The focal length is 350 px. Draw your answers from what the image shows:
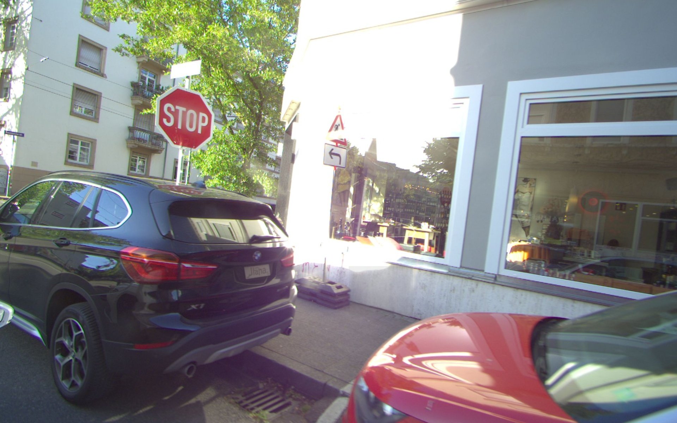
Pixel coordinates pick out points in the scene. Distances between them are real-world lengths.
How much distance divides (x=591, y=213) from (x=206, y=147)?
8.72m

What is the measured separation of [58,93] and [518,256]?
2782cm

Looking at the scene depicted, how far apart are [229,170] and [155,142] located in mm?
19897

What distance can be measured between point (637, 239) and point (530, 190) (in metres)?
2.43

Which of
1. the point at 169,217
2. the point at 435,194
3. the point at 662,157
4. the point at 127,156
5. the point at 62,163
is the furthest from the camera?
the point at 127,156

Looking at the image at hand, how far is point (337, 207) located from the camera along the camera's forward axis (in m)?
6.39

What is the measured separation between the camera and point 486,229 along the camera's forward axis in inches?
188

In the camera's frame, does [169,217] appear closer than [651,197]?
Yes

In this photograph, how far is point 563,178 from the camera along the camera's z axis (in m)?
8.67

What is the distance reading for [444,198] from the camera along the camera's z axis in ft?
49.7

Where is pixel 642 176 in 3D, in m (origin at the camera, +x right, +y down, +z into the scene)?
(6.88, -0.97, 7.93)

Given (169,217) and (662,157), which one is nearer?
(169,217)

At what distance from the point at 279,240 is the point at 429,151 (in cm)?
668

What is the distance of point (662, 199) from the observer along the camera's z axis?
7763 mm

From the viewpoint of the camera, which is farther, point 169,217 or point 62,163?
point 62,163

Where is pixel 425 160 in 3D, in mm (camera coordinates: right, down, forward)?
(2446, -1675, 10013)

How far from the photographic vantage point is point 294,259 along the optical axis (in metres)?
3.29

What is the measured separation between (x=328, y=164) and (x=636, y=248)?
7.57 meters

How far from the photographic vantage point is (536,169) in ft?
29.4

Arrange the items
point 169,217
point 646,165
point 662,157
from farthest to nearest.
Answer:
point 646,165, point 662,157, point 169,217

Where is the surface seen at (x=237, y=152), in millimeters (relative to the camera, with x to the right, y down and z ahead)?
(-4425, -2831, 14968)

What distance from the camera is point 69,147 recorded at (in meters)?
23.3

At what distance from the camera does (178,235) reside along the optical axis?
94.5 inches
